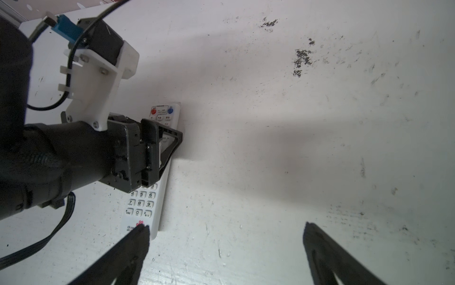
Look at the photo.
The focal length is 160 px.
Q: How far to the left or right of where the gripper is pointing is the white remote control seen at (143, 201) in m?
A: left by 0.109 meters
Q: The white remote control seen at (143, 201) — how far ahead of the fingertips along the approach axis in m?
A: about 0.094 meters
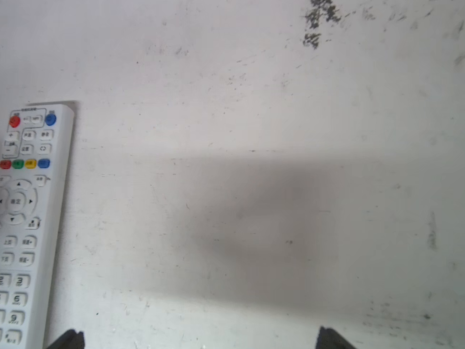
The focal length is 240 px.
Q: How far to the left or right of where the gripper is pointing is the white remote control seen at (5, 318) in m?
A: left by 0.127 meters
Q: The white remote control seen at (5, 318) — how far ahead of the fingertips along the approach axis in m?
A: about 0.049 meters
